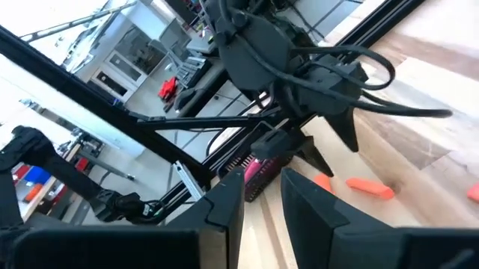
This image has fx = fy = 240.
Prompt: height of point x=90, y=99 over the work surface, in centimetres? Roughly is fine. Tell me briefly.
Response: Relative to the work surface, the height of point x=90, y=99 is 32 centimeters.

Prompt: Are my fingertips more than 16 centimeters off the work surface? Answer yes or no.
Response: Yes.

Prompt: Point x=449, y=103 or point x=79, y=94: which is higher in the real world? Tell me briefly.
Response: Of point x=449, y=103 and point x=79, y=94, point x=79, y=94 is higher.

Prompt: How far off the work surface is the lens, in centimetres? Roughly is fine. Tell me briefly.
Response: The lens's height over the work surface is 33 centimeters.

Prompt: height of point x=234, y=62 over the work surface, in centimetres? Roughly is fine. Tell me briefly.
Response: Relative to the work surface, the height of point x=234, y=62 is 25 centimeters.

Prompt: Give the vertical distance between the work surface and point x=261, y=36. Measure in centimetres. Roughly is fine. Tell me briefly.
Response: Point x=261, y=36 is 26 centimeters above the work surface.

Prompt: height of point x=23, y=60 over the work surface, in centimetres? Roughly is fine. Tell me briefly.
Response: Measured up from the work surface, point x=23, y=60 is at 44 centimeters.

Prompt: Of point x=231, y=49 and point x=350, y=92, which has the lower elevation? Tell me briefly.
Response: Of point x=231, y=49 and point x=350, y=92, point x=350, y=92 is lower.

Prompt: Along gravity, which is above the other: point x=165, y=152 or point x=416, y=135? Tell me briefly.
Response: The one that's higher is point x=165, y=152.

